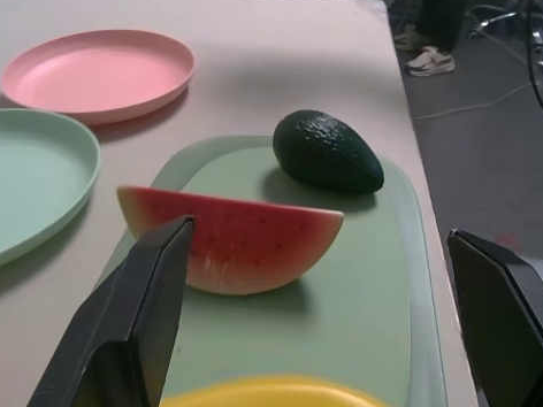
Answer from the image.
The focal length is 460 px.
**Looking at this photo, is the surface at (369,315) or the surface at (507,85) farther from where the picture was taken?**
The surface at (507,85).

**Looking at this photo, is the surface at (139,60) or the surface at (38,327) farther from where the picture was taken?**
The surface at (139,60).

**Looking at this photo, is the surface at (350,162) or the surface at (90,84) farther from where the picture was taken?**
The surface at (90,84).

